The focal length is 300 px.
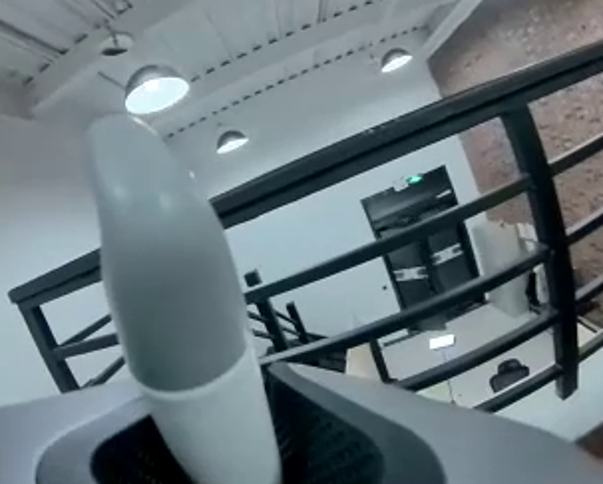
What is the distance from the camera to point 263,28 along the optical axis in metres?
3.338

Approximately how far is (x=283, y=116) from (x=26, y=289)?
5583 mm

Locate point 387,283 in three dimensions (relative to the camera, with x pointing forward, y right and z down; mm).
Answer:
(6278, 1783, 871)

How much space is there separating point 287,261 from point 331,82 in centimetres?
367.7

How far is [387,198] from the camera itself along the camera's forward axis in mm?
6074

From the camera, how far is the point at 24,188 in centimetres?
195.4

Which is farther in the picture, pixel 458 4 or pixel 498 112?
pixel 458 4

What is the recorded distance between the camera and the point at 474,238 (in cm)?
634.8

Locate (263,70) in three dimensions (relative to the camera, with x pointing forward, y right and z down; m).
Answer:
(3.966, -0.492, -2.505)

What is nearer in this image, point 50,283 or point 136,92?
point 50,283

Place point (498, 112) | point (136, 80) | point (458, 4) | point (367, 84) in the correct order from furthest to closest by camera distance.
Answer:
point (367, 84), point (458, 4), point (136, 80), point (498, 112)

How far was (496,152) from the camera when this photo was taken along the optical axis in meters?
4.956

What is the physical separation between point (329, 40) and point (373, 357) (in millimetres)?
5145

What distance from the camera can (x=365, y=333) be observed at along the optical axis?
685 mm

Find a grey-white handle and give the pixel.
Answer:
(184, 351)

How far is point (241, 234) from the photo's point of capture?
594.7 centimetres

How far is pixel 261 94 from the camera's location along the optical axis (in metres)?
5.475

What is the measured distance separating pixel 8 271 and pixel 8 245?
0.715 ft
